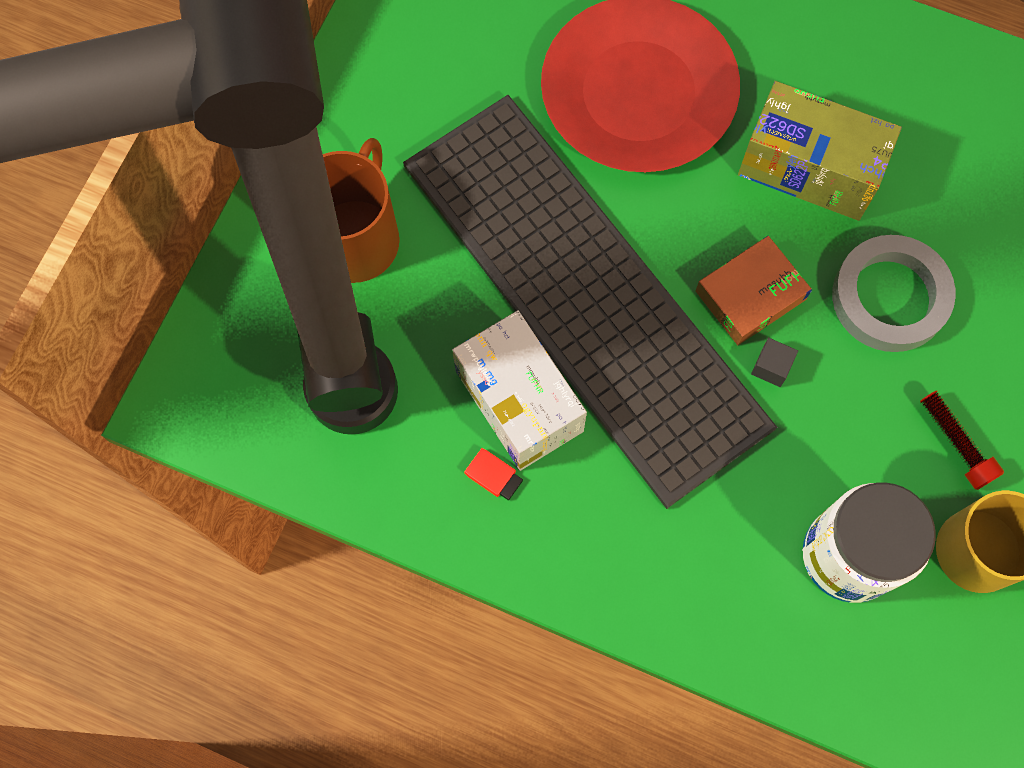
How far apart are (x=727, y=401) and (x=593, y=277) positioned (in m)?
0.176

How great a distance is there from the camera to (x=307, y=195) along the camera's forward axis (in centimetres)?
76.9

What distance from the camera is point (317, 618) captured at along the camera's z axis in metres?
2.077

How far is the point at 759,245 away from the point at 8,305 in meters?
1.513

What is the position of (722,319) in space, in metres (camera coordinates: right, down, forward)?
(0.202, -0.062, 1.226)

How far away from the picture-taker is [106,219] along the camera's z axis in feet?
3.706

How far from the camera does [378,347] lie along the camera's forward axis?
1.236 meters

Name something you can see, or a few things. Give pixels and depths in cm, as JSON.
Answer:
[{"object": "box", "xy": [519, 390], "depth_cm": 114.8}]

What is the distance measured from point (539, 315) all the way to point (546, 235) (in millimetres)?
84

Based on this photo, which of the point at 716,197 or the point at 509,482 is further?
the point at 716,197

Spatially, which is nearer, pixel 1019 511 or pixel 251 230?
pixel 1019 511

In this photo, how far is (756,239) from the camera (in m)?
1.264

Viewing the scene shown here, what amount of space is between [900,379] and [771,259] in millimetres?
168

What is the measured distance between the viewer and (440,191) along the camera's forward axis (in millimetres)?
1265

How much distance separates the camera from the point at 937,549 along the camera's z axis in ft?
3.832

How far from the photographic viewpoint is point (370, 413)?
1.180m

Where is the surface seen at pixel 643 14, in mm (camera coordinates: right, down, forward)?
(137, -384, 1323)

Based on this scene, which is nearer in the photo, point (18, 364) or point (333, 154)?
point (18, 364)
